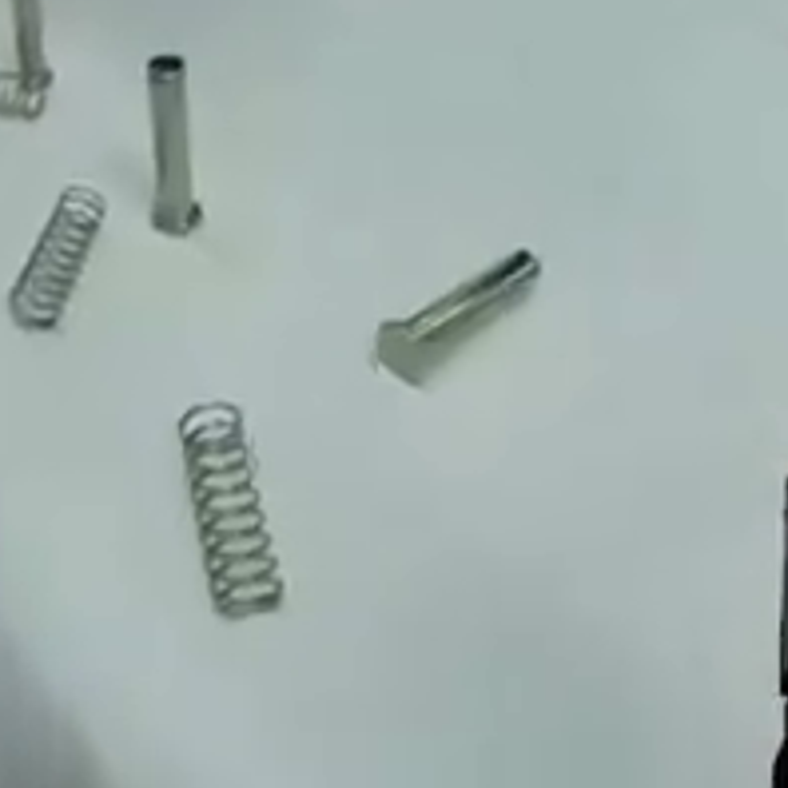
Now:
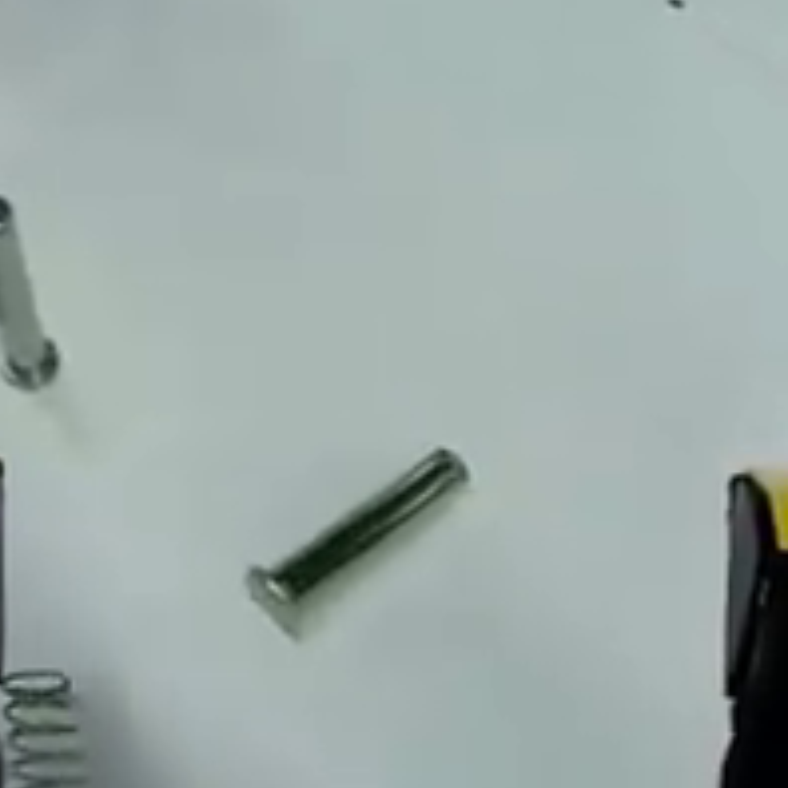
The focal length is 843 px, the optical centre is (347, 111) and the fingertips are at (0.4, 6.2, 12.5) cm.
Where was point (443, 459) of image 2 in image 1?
[523, 256]
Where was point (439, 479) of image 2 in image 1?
[522, 268]
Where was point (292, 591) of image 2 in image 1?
[416, 339]
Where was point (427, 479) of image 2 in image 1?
[513, 267]
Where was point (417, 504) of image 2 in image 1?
[506, 287]
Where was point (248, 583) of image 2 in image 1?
[380, 335]
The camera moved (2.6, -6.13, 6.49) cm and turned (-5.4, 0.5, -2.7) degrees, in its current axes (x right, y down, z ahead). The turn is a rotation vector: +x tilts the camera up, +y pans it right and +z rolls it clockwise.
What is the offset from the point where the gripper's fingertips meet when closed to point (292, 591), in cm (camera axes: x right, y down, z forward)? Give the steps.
Same point in image 1: (416, 339)
Lens distortion: too large to triangulate
Depth by eye ≈ 16.1 cm
Right of the camera ≈ -1.2 cm
Down from the camera ≈ 10.4 cm
Offset = (right, down, depth) - fingertips = (-1.2, 10.4, 16.1) - (0.4, 6.2, 12.5) = (-1.6, 4.2, 3.6) cm
Between the fingers? no
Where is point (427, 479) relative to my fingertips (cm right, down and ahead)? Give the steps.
Same point in image 1: (513, 267)
Lens distortion: too large to triangulate
Depth by eye ≈ 18.6 cm
Right of the camera ≈ 1.9 cm
Down from the camera ≈ 8.8 cm
Offset = (right, down, depth) - fingertips = (1.9, 8.8, 18.6) - (0.4, 6.2, 12.5) = (1.5, 2.6, 6.1) cm
Between the fingers? no
